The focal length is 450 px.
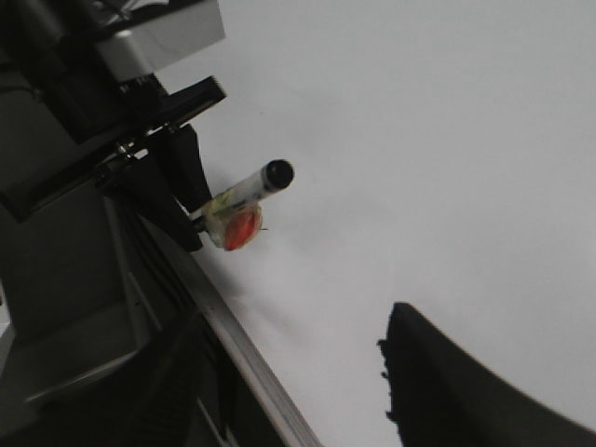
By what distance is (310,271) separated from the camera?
0.353 meters

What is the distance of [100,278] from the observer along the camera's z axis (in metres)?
1.120

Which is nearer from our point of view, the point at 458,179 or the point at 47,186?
the point at 47,186

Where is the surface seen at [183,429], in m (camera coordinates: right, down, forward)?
(-0.024, 0.044, 0.093)

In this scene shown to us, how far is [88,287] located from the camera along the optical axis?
1123 mm

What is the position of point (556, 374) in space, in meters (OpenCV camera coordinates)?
(0.143, 0.090, 0.258)

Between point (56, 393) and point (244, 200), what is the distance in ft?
3.759

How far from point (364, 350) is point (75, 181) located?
0.689ft

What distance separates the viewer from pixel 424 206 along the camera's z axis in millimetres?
334

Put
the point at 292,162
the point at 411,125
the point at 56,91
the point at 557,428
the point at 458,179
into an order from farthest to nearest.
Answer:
the point at 292,162, the point at 411,125, the point at 458,179, the point at 56,91, the point at 557,428

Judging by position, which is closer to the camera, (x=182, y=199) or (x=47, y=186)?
(x=47, y=186)

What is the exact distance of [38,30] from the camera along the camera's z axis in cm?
23.5

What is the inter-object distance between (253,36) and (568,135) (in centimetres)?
33.3

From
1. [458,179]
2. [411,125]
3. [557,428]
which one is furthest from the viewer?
[411,125]

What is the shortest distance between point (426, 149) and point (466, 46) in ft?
0.320

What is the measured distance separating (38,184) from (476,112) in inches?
11.67

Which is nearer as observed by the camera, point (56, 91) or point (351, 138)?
point (56, 91)

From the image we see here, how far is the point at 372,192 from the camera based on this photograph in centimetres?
35.9

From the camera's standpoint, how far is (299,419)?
12.15 inches

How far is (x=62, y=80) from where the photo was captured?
0.787 feet

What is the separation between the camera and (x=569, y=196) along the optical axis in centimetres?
29.3

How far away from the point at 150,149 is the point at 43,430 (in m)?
0.225

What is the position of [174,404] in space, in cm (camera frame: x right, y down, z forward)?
(-2.4, 3.6, 8.6)
